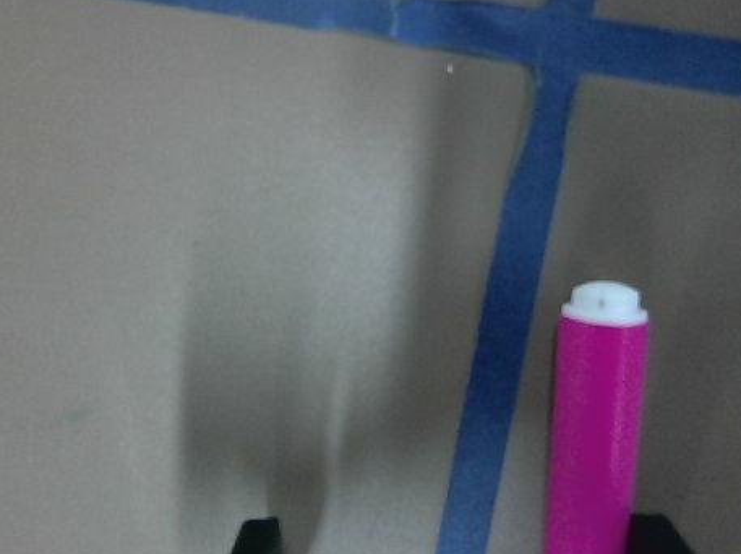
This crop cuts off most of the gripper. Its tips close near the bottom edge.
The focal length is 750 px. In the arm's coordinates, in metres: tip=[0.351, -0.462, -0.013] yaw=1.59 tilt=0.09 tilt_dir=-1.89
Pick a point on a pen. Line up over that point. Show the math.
Pen: pixel (603, 324)
Where the gripper would land: (451, 549)
Error right in the image: about 0.028 m
Error up in the image: about 0.051 m
Image right, in the arm's axes = (cos(yaw), sin(yaw)) = (cos(1.59), sin(1.59)) = (-0.019, 1.000)
Image up, in the arm's axes = (-sin(yaw), cos(yaw)) = (-1.000, -0.019)
Move = error right * image right + error up * image up = 0.028 * (-0.019, 1.000) + 0.051 * (-1.000, -0.019) = (-0.052, 0.027) m
Goal = tip + move = (0.351, -0.462) + (-0.052, 0.027) = (0.299, -0.435) m
Length of the move = sqrt((-0.052)^2 + 0.027^2) = 0.059 m
Lined up before moving (within 0.02 m)? 0.059 >= 0.02, so no
